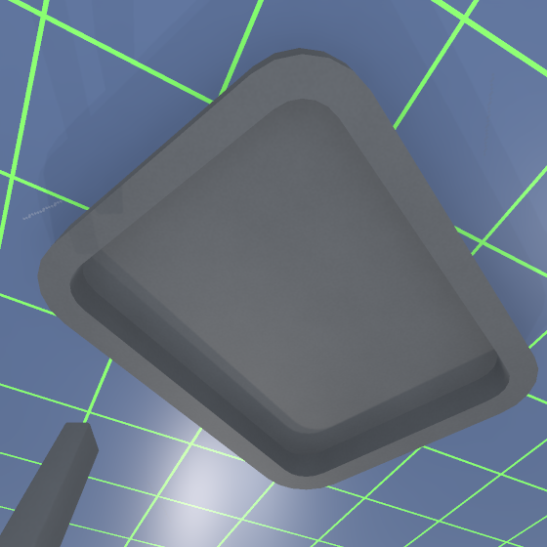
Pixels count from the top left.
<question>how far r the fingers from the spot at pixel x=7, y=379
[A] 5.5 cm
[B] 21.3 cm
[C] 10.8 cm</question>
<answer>C</answer>
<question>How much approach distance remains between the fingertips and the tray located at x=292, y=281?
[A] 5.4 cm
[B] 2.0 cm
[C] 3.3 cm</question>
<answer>C</answer>
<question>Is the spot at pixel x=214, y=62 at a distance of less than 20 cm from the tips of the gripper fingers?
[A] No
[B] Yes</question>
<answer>B</answer>
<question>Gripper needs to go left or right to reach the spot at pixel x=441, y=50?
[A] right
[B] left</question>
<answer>A</answer>
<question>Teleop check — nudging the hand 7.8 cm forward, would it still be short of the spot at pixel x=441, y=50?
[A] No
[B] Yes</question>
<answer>A</answer>
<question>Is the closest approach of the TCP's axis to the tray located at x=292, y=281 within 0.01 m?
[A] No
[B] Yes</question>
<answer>A</answer>
